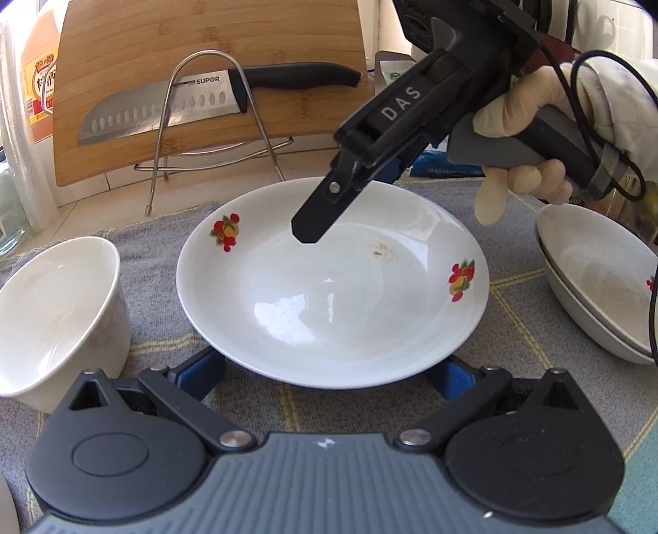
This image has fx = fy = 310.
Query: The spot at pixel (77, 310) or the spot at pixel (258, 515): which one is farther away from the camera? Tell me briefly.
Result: The spot at pixel (77, 310) sits farther back.
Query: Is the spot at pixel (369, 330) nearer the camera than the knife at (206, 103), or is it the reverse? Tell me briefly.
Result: The spot at pixel (369, 330) is the nearer one.
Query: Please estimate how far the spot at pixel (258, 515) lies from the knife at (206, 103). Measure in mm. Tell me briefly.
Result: Best guess: 309 millimeters.
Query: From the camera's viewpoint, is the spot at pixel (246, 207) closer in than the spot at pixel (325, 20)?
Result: Yep.
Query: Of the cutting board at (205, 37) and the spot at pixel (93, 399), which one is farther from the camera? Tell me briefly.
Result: Probably the cutting board at (205, 37).
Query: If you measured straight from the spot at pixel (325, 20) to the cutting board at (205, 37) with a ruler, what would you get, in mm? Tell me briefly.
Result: I'd say 130 millimeters.
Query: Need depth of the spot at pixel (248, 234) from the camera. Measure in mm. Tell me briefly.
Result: It's 205 millimeters away.
